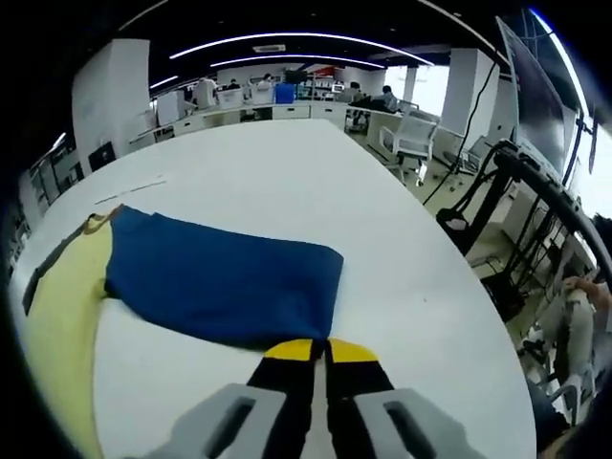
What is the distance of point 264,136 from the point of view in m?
0.523

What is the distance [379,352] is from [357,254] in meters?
0.100

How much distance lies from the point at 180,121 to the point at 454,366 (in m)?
2.604

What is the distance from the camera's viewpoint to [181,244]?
0.188 meters

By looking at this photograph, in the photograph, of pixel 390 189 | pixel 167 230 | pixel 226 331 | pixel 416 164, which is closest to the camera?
pixel 226 331

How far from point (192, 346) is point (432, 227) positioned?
30.4 cm

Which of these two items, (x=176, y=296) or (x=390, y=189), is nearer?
(x=176, y=296)

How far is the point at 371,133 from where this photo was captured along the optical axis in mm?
2780

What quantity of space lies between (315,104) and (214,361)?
2286 mm

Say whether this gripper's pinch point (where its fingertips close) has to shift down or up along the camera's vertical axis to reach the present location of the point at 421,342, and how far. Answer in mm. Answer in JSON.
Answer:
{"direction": "down", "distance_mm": 25}

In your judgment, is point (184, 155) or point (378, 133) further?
point (378, 133)

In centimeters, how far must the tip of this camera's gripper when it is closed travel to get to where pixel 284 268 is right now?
6.6

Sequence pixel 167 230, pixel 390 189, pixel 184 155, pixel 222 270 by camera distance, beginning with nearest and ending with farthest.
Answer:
pixel 222 270 → pixel 167 230 → pixel 390 189 → pixel 184 155

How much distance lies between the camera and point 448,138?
7.010 feet

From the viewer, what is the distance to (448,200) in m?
1.972

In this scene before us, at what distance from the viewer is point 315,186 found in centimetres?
29.7

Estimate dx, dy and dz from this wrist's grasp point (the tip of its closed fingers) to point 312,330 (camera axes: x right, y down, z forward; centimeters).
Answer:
(-1.4, 0.1, -0.4)

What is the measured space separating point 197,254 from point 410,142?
2182 mm

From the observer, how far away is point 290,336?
0.120 meters

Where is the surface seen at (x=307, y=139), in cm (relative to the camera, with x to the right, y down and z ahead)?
(-2.3, -29.0, 49.9)

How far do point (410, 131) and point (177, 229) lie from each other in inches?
88.01

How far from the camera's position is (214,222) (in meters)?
0.228

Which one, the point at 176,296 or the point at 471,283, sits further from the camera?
the point at 471,283

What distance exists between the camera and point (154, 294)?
0.461ft

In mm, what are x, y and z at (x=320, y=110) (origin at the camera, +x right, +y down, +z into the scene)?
(55, -1451, 1827)

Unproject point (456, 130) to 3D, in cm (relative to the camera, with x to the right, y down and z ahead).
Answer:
(248.6, -202.0, 248.2)

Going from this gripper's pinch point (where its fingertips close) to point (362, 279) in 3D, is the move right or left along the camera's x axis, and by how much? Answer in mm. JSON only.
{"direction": "right", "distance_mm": 32}
